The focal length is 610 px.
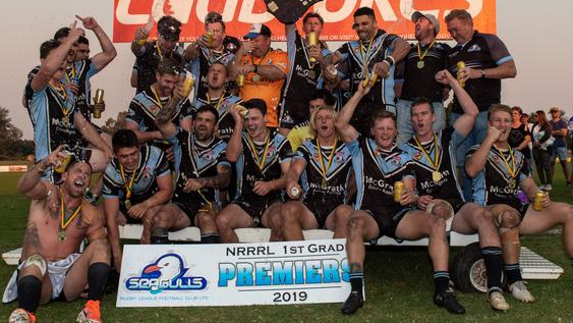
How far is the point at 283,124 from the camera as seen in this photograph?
7.12m

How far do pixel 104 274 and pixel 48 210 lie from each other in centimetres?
69

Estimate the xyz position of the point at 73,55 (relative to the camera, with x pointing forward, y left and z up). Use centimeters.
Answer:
(620, 217, 108)

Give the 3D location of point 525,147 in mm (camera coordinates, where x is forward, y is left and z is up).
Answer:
(13651, -5438, 324)

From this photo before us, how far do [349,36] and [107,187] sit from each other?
1107 cm

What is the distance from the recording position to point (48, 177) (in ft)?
18.6

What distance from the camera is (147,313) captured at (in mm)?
4689

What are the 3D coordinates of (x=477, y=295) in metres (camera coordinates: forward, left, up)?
(5.03, -1.60, -1.12)

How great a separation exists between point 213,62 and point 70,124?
202cm

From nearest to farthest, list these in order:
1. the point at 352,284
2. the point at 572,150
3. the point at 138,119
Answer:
1. the point at 352,284
2. the point at 138,119
3. the point at 572,150

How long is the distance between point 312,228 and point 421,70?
2.17 meters

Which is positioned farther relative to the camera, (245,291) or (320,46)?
(320,46)

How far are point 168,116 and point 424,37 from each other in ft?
9.26

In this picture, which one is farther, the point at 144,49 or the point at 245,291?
the point at 144,49

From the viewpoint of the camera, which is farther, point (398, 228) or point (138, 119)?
point (138, 119)

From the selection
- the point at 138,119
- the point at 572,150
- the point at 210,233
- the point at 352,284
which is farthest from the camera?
the point at 572,150

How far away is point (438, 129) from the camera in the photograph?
6292 mm

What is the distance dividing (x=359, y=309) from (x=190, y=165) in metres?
2.42

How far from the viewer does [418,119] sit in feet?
17.7

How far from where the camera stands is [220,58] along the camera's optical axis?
7373mm

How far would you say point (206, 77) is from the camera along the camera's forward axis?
7.37 metres

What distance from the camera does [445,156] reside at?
17.8ft

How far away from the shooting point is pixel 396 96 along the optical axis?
270 inches
